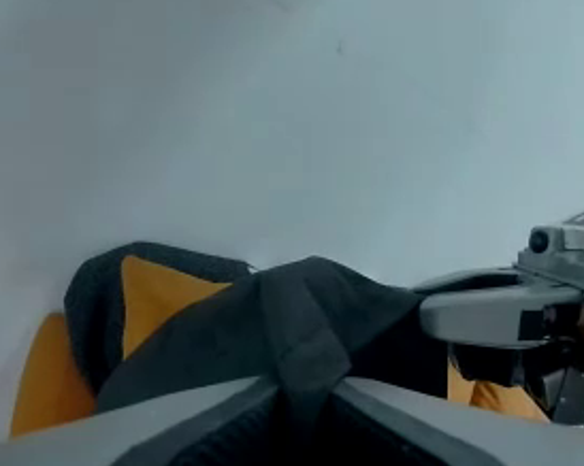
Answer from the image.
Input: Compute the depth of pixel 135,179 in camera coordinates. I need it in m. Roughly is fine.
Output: The distance from the camera to pixel 135,179 is 0.30 metres.
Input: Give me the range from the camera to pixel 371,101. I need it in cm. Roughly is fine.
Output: The distance from the camera to pixel 371,101 is 35 centimetres.
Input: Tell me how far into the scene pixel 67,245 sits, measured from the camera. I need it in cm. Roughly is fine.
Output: Seen from the camera, pixel 67,245 lies at a depth of 29 centimetres.
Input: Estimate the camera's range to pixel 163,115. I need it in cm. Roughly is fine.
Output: In this image, the depth of pixel 163,115 is roughly 28 centimetres.
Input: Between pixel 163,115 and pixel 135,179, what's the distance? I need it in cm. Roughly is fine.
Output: Measured in 3D, the distance from pixel 163,115 to pixel 135,179 is 7 centimetres.
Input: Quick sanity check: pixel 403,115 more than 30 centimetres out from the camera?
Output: Yep
